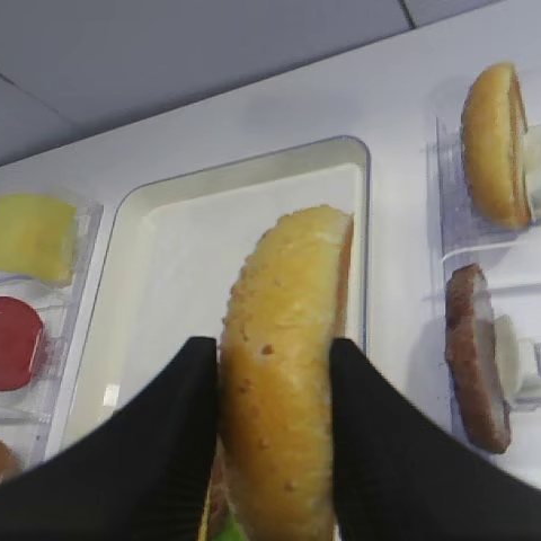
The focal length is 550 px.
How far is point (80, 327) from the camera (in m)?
0.518
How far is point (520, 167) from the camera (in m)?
0.286
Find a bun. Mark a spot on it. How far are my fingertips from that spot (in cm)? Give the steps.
Where the fingertips would meet: at (276, 366), depth ≈ 12.2 cm
Bun: at (286, 307), depth ≈ 11.1 cm
Ahead = object depth − fingertip depth = 11.1 − 12.2 = -1.1 cm
Right of the fingertips ≈ 0.2 cm
Down from the fingertips ≈ -1.4 cm
Distance = √(ahead² + right² + down²) = √((-1.1)² + 0.2² + (-1.4)²) = 1.8 cm
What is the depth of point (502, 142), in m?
0.274
